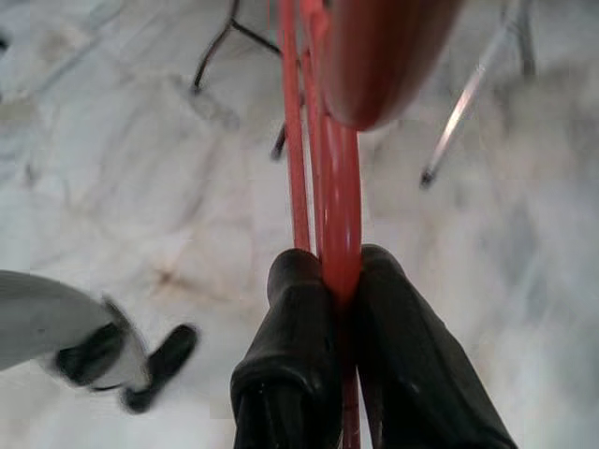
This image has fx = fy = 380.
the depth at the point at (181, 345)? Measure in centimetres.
Its depth is about 77.3cm.

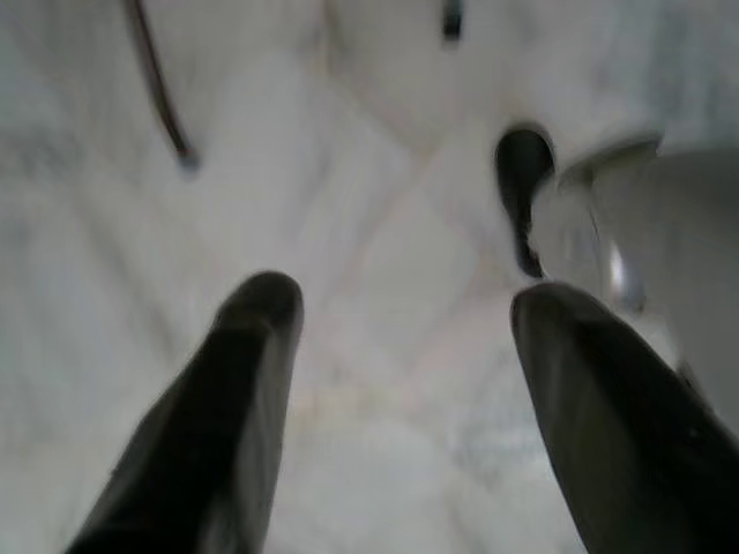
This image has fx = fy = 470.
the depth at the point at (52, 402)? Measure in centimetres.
Its depth is about 81.9cm.

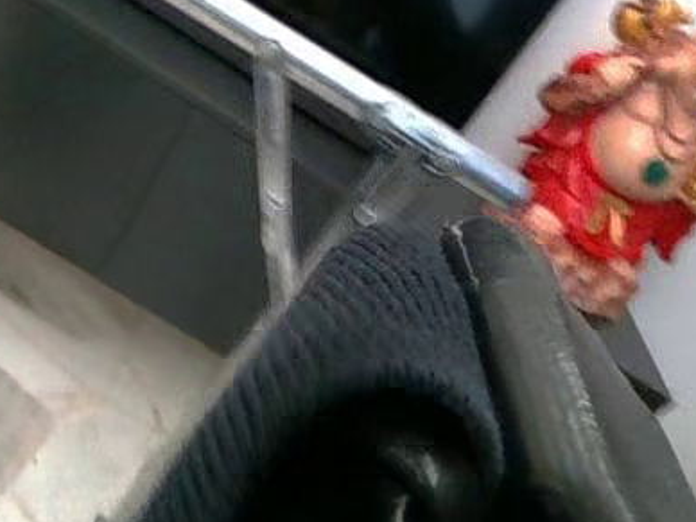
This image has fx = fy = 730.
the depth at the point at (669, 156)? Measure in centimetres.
Its depth is about 105.3cm.

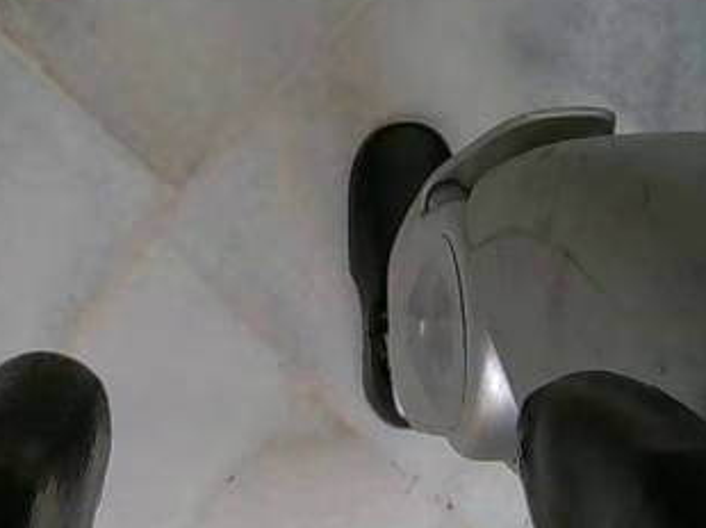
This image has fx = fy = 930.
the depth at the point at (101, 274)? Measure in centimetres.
Its depth is about 58.6cm.

